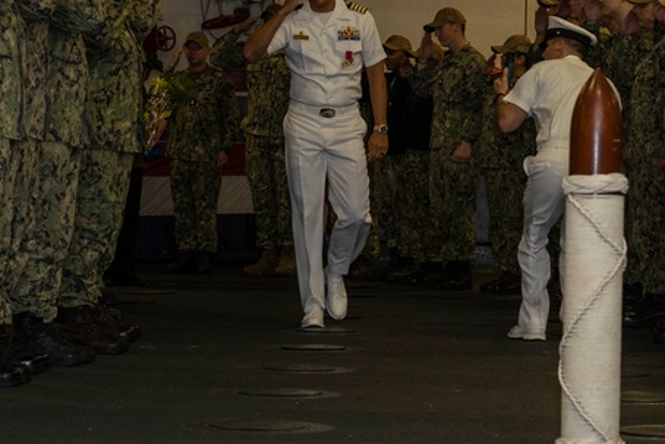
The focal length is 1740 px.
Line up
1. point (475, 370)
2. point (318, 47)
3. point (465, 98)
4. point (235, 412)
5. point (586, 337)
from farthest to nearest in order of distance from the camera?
1. point (465, 98)
2. point (318, 47)
3. point (475, 370)
4. point (235, 412)
5. point (586, 337)

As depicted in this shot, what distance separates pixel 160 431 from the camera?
5.02 meters

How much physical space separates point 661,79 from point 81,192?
3107 mm

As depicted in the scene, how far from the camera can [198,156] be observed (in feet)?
42.8

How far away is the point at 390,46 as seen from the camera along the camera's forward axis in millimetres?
12984

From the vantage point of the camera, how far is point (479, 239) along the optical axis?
14413 mm

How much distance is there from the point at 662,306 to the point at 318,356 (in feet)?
8.09

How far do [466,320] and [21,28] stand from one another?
359 cm

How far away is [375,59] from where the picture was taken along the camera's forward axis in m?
8.48

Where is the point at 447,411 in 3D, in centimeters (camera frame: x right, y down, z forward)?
(36, 60, 554)

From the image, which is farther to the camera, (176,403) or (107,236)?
(107,236)

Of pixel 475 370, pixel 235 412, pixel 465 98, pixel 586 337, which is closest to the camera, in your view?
pixel 586 337

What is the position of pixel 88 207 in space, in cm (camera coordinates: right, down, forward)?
(-101, -6, 721)

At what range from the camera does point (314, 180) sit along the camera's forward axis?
324 inches

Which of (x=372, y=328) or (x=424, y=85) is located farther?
(x=424, y=85)

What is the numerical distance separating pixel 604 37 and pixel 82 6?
4.08 meters

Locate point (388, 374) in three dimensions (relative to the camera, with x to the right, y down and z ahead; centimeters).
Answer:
(21, 57, 655)

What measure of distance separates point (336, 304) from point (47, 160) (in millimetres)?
2371

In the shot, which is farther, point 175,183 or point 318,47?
point 175,183

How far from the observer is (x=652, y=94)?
883 centimetres

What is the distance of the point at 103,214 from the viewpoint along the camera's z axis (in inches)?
284

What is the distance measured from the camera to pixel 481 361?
23.1 feet

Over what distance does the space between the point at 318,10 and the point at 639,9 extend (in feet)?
6.65
